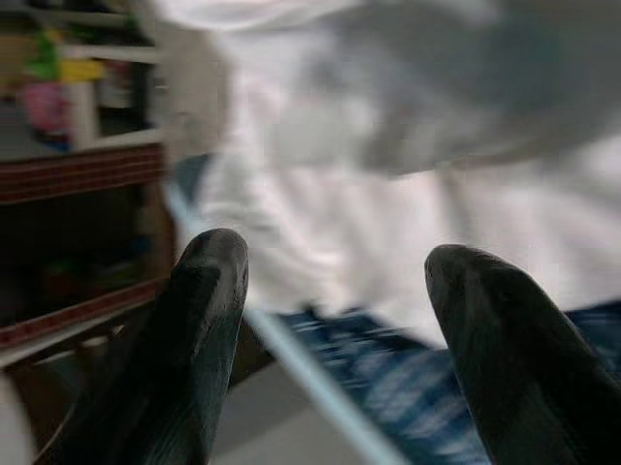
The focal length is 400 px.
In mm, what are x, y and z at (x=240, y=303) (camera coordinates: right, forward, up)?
(-18, 96, -18)

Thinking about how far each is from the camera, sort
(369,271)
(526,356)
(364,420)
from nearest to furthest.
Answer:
(526,356) → (369,271) → (364,420)

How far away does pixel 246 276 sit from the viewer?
4.27 inches

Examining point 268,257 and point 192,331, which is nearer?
point 192,331

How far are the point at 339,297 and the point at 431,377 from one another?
5.9 centimetres

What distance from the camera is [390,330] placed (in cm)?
21.9

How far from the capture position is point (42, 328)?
1006 mm

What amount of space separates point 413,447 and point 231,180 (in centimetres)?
18.3

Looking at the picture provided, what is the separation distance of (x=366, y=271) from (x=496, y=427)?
0.116 metres

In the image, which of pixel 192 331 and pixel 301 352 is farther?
pixel 301 352

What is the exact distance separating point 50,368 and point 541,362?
114.3cm

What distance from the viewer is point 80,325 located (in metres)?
1.031

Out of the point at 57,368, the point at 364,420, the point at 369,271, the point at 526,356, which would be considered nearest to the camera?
the point at 526,356

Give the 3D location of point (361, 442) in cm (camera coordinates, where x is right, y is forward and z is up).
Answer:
(2.9, 22.8, -12.4)

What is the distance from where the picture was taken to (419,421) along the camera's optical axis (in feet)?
0.634

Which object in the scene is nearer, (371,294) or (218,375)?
(218,375)

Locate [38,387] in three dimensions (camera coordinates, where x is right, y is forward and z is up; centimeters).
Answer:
(-63.7, 90.5, -36.3)

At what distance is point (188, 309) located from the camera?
65mm

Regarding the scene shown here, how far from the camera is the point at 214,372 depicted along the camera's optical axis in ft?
0.236

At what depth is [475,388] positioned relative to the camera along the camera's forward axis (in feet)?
0.257

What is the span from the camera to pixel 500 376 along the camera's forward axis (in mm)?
68

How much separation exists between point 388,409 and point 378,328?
0.142 feet

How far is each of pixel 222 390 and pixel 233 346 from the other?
10mm
